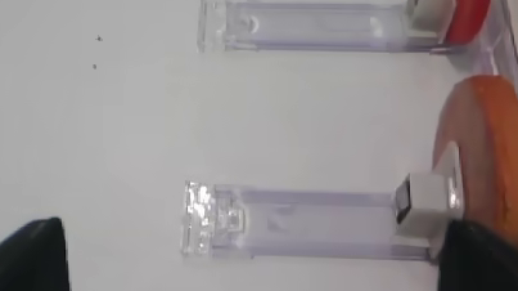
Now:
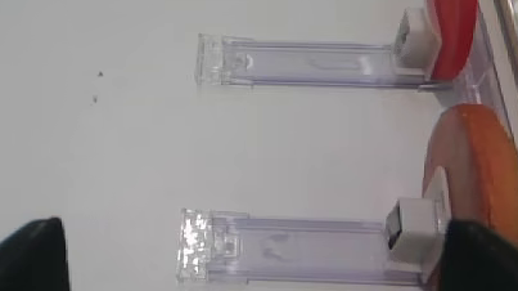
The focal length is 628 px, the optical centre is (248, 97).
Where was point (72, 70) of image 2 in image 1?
[69, 34]
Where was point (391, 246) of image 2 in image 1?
[399, 221]
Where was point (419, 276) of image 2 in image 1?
[428, 251]
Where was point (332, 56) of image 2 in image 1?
[340, 17]
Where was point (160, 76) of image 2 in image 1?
[160, 41]
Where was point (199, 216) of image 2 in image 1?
[203, 189]
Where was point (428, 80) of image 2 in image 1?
[441, 43]
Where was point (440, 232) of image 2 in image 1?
[451, 209]
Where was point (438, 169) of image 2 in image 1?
[451, 144]
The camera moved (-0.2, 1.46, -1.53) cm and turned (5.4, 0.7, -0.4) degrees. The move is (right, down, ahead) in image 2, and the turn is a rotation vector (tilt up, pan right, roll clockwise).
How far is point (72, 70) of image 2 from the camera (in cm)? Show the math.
In image 1: (69, 34)
Lens distortion: small
With the camera's turn undone = (69, 34) rotated by (-5.4, -0.7, 0.4) degrees = (62, 92)
Shift in y = 92 − 70 = 22 px
Pixels from centre = 92 − 97 = -5 px
Depth = (focal length × move down − pixels from centre × move ahead) ÷ shift = (628 × 1.46 − (-5) × (-1.53)) ÷ 22 = (916.88 − 7.65) ÷ 22 = 909.23 ÷ 22 = 41.3 cm
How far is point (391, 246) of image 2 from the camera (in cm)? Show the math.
In image 1: (399, 221)
Lens distortion: small
With the camera's turn undone = (399, 221) rotated by (-5.4, -0.7, 0.4) degrees = (393, 284)
Shift in y = 284 − 246 = 38 px
Pixels from centre = 284 − 97 = 187 px
Depth = (focal length × move down − pixels from centre × move ahead) ÷ shift = (628 × 1.46 − 187 × (-1.53)) ÷ 38 = (916.88 − (-286.11)) ÷ 38 = 1202.99 ÷ 38 = 31.7 cm
